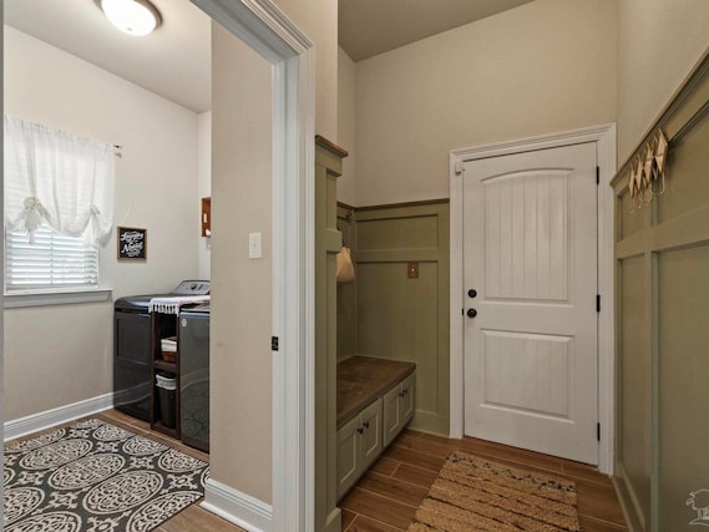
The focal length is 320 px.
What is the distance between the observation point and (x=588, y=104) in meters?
2.02

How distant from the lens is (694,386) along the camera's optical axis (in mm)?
887

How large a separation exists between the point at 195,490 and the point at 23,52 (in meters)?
3.18

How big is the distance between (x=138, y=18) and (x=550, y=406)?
11.9ft

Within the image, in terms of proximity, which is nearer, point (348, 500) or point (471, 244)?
point (348, 500)

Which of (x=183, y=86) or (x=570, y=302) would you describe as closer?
(x=570, y=302)

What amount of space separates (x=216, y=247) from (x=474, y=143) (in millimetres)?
1896

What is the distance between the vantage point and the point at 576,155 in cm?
204

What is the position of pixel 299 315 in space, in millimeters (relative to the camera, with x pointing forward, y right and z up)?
(1285, -216, -198)

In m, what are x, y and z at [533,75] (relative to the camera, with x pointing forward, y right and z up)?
(2.17, 1.21, 1.29)

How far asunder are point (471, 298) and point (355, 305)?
946 mm

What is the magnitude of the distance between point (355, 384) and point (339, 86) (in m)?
2.28

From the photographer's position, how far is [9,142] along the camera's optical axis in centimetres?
226

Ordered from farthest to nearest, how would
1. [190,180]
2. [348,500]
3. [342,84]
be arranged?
[190,180] > [342,84] > [348,500]

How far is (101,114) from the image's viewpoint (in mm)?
2784

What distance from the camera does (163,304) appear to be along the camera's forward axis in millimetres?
2378

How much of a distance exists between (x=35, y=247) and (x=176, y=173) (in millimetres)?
1316

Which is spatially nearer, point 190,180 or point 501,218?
point 501,218

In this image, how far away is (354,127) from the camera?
281cm

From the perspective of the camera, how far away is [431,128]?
2.50m

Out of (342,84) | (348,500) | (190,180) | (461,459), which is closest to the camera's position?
(348,500)

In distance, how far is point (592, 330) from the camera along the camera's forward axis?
2012 mm

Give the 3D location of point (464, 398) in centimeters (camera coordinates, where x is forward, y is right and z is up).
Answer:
(236, 80, -97)
